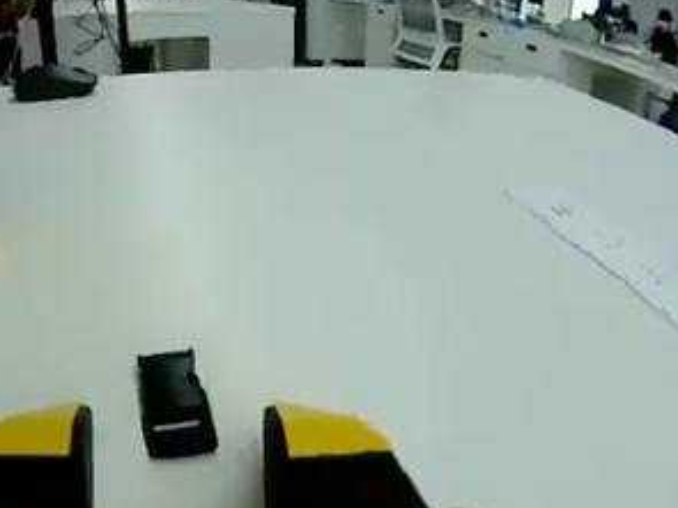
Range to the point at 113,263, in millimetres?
approx. 207 millimeters

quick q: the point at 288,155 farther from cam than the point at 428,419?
yes

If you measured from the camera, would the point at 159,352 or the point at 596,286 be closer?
the point at 159,352

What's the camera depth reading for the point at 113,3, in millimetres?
approx. 1640 millimeters

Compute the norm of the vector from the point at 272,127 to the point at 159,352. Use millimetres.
approx. 283 millimeters

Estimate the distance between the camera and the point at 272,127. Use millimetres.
approx. 402 millimeters

